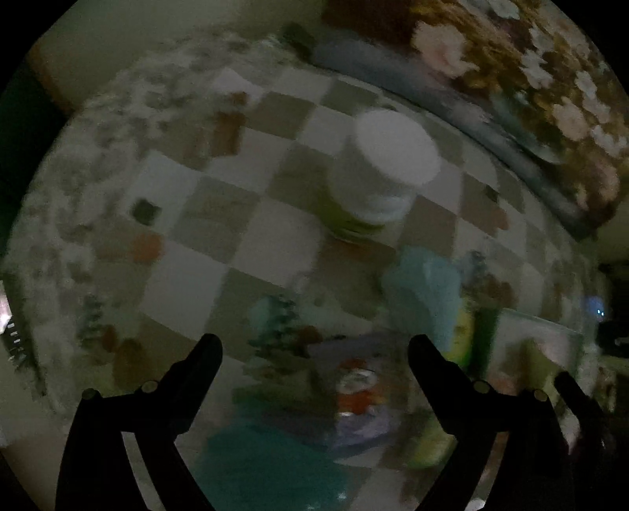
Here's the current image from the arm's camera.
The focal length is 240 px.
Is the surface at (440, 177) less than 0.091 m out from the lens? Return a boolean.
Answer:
False
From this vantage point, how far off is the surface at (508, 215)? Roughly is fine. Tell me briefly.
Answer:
Roughly 0.22 m.
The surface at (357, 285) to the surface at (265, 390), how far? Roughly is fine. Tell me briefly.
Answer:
0.11 m
